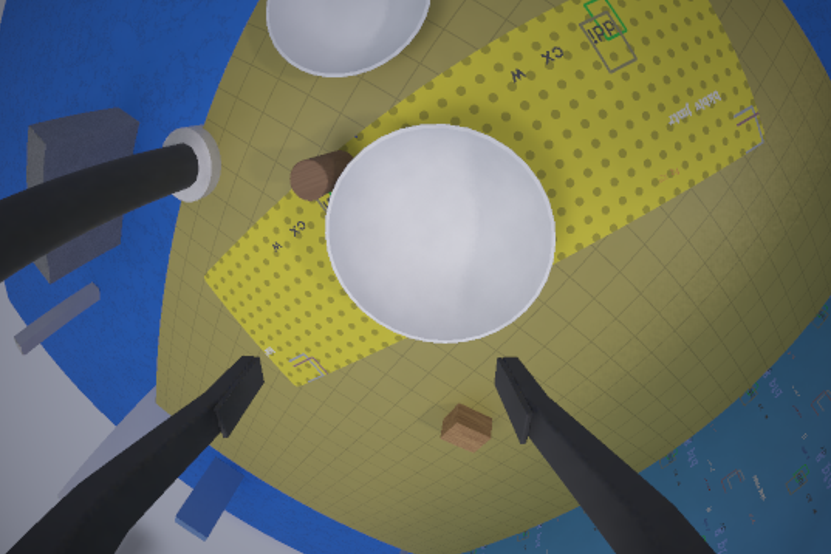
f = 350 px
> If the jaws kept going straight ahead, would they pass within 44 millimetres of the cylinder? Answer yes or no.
No.
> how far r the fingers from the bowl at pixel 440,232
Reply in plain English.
Straight-line range from the fingertips to the bowl at pixel 440,232: 221 millimetres.
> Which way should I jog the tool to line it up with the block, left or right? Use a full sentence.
Compared with the jaws, the block is off to the right.
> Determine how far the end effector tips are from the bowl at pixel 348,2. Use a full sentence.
The gap between the jaw tips and the bowl at pixel 348,2 is about 314 millimetres.
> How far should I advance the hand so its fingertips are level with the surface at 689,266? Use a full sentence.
The gripper's remaining advance to be level with the surface at 689,266 is 164 millimetres.
